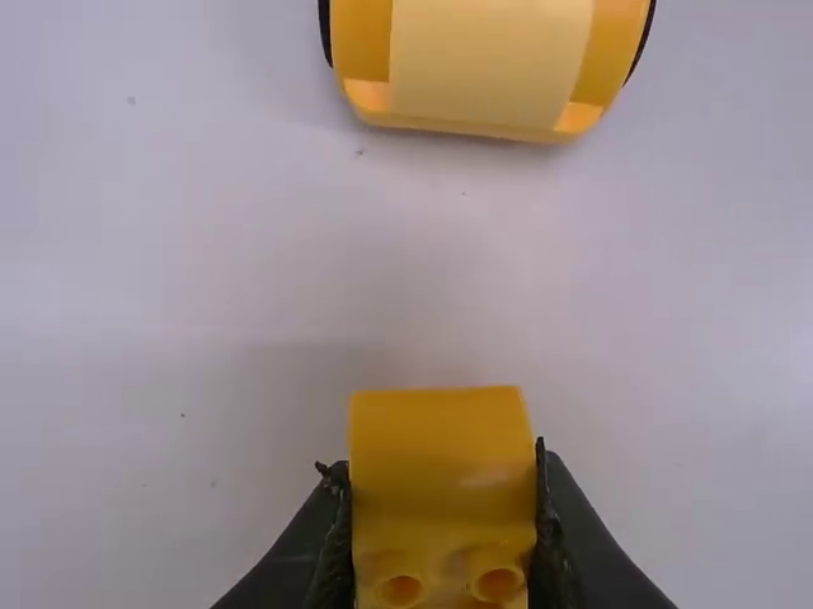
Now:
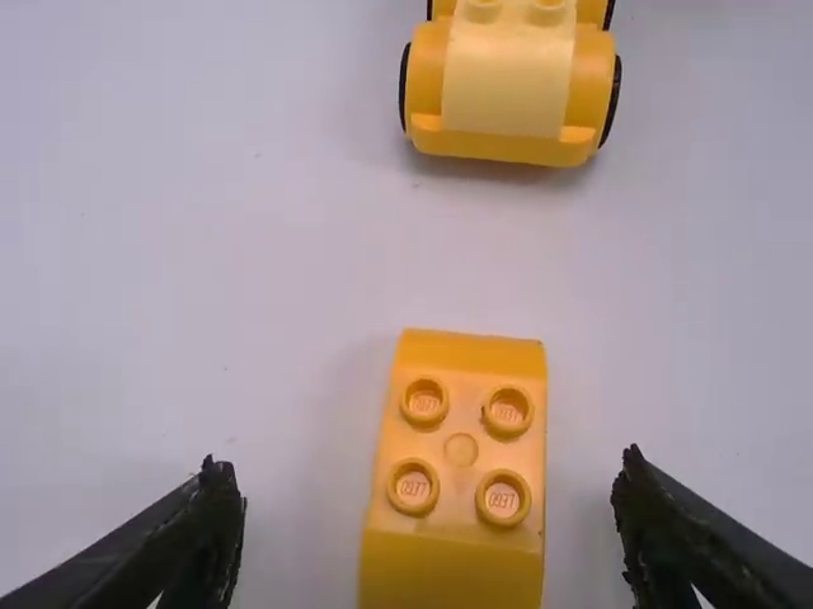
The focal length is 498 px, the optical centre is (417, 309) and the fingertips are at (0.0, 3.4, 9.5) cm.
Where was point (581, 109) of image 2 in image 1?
[594, 78]
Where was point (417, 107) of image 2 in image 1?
[352, 73]
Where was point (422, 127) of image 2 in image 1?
[360, 105]
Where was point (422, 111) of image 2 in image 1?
[359, 78]
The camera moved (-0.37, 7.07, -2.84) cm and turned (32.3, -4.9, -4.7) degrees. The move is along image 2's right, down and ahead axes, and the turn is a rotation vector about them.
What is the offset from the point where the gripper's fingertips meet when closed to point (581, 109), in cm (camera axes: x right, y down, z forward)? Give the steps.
Same point in image 1: (594, 78)
Lens distortion: small
Without the rotation = (594, 78) rotated by (-32.3, 4.9, 4.7) degrees = (634, 387)
Shift in y = 387 - 109 = 278 px
Pixels from centre = 387 - 309 = 78 px
Depth = (focal length * move down - pixels from centre * move ahead) / shift = (498 * 7.07 - 78 * (-2.84)) / 278 = (3520.86 - (-221.52)) / 278 = 3742.38 / 278 = 13.5 cm
Right of the camera = (x - centre x) * depth / focal length = (581 - 417) * 13.5 / 498 = 4.4 cm
Down from the camera = (y - centre y) * depth / focal length = (109 - 309) * 13.5 / 498 = -5.4 cm
From the fingertips = (right, down, depth) - fingertips = (4.4, -5.4, 13.5) - (0.0, 3.4, 9.5) = (4.4, -8.8, 4.0) cm
Between the fingers? no
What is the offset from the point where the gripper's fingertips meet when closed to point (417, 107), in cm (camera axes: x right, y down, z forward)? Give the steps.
Same point in image 1: (352, 73)
Lens distortion: small
Without the rotation = (352, 73) rotated by (-32.3, 4.9, 4.7) degrees = (406, 368)
Shift in y = 368 - 107 = 261 px
Pixels from centre = 368 - 309 = 59 px
Depth = (focal length * move down - pixels from centre * move ahead) / shift = (498 * 7.07 - 59 * (-2.84)) / 261 = (3520.86 - (-167.56)) / 261 = 3688.42 / 261 = 14.1 cm
Right of the camera = (x - centre x) * depth / focal length = (417 - 417) * 14.1 / 498 = 0.0 cm
Down from the camera = (y - centre y) * depth / focal length = (107 - 309) * 14.1 / 498 = -5.7 cm
From the fingertips = (right, down, depth) - fingertips = (0.0, -5.7, 14.1) - (0.0, 3.4, 9.5) = (0.0, -9.1, 4.6) cm
Between the fingers? no
